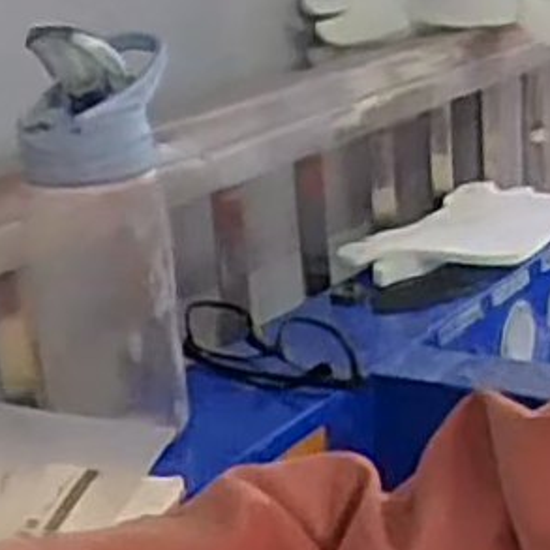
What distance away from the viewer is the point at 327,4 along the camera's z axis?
1.087 m

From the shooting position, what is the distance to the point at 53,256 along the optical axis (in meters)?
0.657

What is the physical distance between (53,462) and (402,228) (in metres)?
0.453

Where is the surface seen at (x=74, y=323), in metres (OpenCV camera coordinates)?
(-0.115, 0.028, 0.710)

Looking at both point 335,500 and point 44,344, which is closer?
point 335,500

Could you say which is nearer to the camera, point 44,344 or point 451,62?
point 44,344

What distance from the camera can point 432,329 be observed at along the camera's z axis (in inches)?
32.15

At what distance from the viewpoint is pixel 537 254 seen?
3.016ft

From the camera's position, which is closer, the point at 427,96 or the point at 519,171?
the point at 427,96

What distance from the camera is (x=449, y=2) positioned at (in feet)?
3.506

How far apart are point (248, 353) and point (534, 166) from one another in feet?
1.956

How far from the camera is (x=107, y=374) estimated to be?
748 millimetres

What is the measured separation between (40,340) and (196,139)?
154 mm

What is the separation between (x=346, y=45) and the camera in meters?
1.117

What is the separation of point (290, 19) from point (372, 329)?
404 millimetres

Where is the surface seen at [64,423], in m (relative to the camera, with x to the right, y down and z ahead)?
(-0.100, 0.070, 0.586)

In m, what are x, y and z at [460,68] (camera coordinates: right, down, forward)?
(0.152, -0.168, 1.028)

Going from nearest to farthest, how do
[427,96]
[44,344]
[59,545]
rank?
[59,545]
[44,344]
[427,96]

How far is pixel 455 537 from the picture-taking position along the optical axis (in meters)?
0.357

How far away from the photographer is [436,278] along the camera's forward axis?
88.8 cm

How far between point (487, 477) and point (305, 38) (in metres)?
0.824

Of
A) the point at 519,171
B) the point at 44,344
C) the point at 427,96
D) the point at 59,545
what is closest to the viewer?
the point at 59,545

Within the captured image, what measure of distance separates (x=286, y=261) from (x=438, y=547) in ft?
2.445
